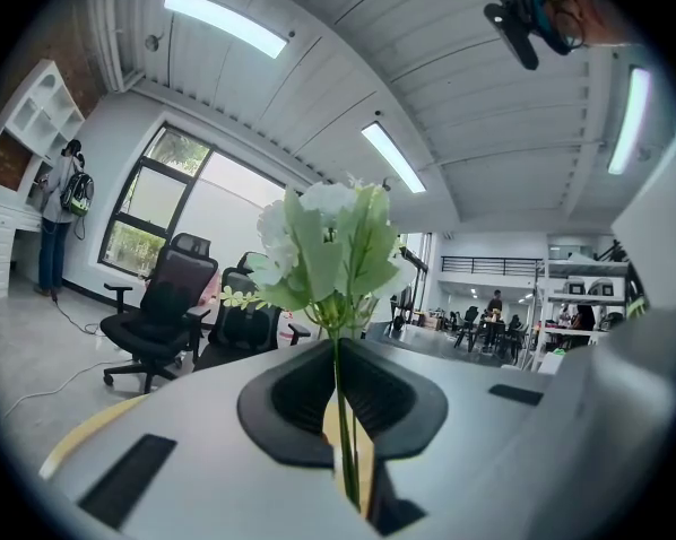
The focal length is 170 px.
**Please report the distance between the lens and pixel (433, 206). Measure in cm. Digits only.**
280.8

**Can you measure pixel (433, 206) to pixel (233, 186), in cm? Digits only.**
351.0

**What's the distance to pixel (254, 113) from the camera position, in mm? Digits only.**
1600

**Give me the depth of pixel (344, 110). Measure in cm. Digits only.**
145.2

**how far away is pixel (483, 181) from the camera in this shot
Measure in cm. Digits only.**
184.3

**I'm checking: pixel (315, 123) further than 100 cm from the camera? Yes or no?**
Yes

